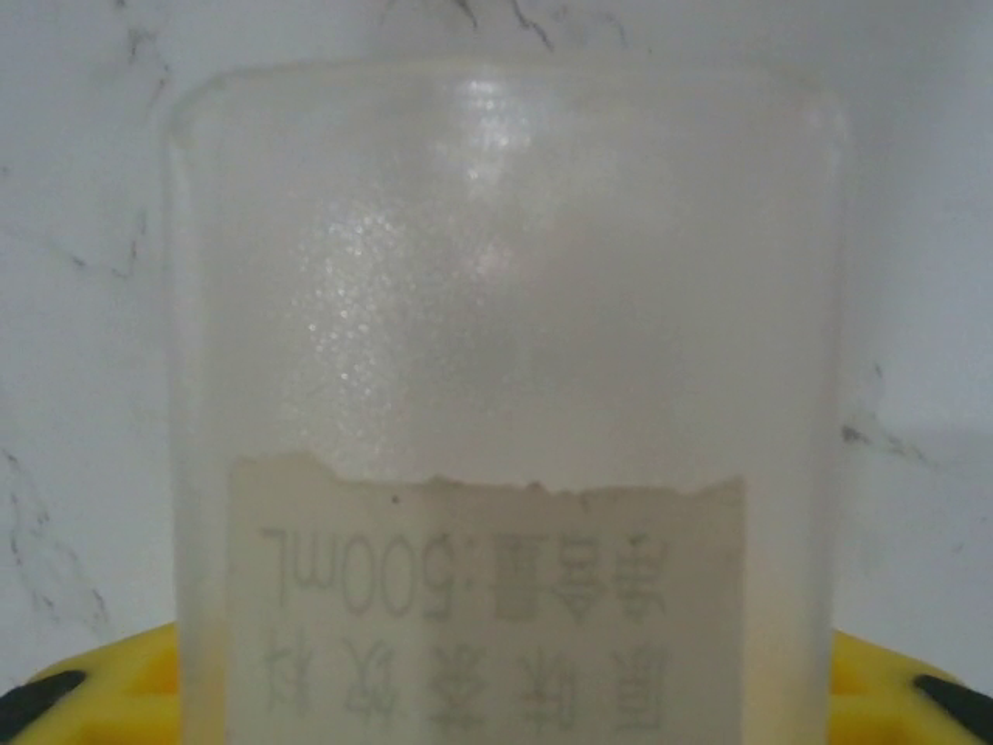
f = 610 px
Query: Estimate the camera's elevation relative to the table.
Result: ~0.100 m
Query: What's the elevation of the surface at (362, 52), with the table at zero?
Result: ~0.000 m
